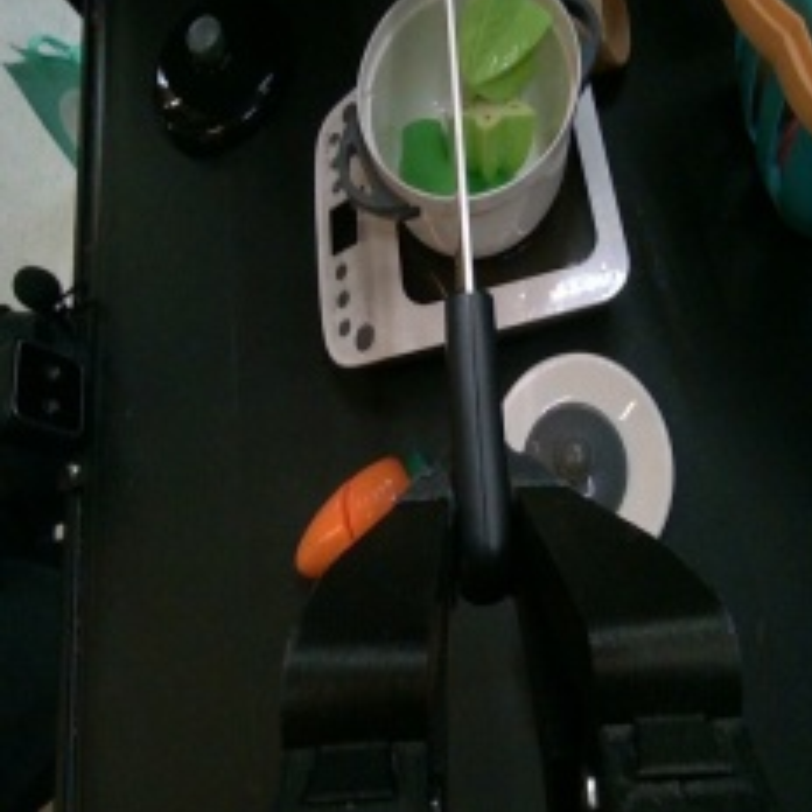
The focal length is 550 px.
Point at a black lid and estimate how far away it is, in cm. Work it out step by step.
Location: (211, 89)
Endpoints: (208, 2), (231, 144)
Span in pixels = √((231 − 208)² + (144 − 2)²) = 144 px
Real span ≈ 13.4 cm
Distance from the camera = focal length × real span ÷ span in pixels = 550 × 13.4 ÷ 144 = 51.2 cm
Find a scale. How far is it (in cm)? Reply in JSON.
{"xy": [579, 271], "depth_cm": 37.2}
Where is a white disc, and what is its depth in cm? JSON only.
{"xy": [586, 425], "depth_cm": 36.7}
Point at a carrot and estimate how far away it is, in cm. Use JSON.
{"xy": [358, 516], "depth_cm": 35.2}
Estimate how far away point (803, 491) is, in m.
0.339
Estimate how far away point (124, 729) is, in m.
0.378
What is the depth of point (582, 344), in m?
0.395
